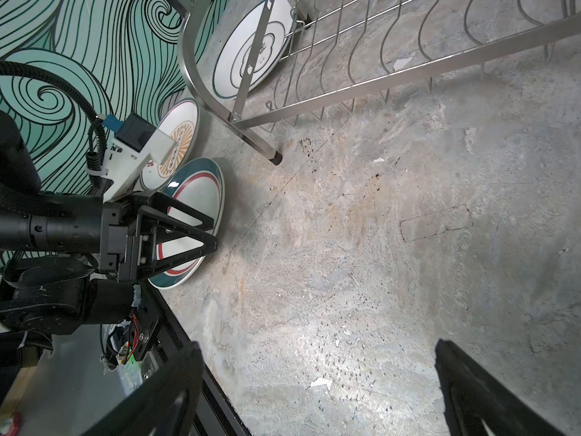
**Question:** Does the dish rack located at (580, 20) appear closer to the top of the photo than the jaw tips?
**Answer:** Yes.

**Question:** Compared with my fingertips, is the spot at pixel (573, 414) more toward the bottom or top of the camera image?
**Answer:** Bottom.

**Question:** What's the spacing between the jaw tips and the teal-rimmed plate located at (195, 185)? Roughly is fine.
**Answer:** Roughly 41 cm.

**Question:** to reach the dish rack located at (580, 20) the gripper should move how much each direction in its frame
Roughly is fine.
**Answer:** Right 13 cm, up 11 cm, forward 9 cm.

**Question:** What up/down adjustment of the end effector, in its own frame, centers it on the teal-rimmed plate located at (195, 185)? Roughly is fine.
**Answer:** Down 6 cm.

